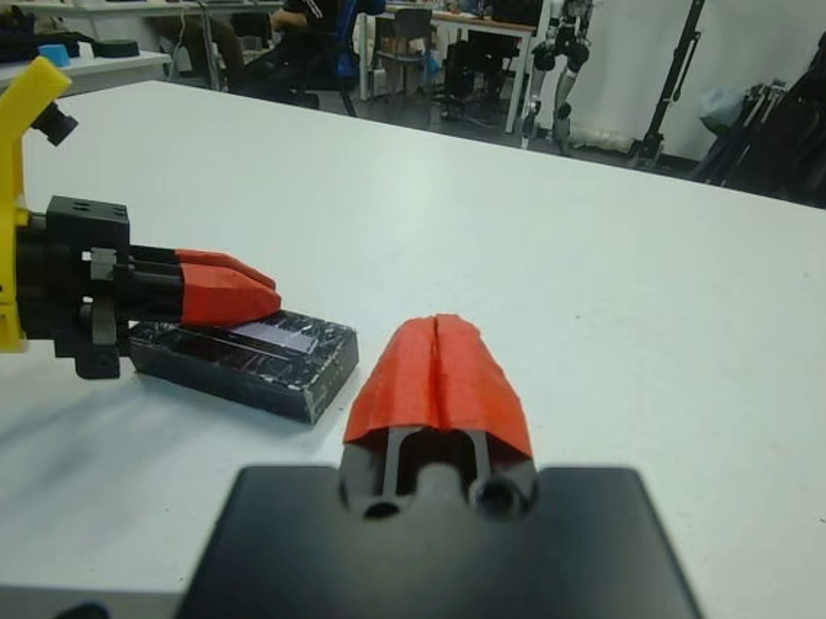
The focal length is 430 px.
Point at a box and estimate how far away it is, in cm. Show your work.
Location: (282, 363)
Edges: (139, 323), (344, 379)
Apparent span = √((344 − 139)² + (379 − 323)²) = 213 px
Physical span ≈ 11.3 cm
Depth = focal length × physical span / apparent span = 430 × 11.3 / 213 = 22.8 cm
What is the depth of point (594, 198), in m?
0.50
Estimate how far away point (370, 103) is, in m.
3.37
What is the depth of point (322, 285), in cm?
31.7
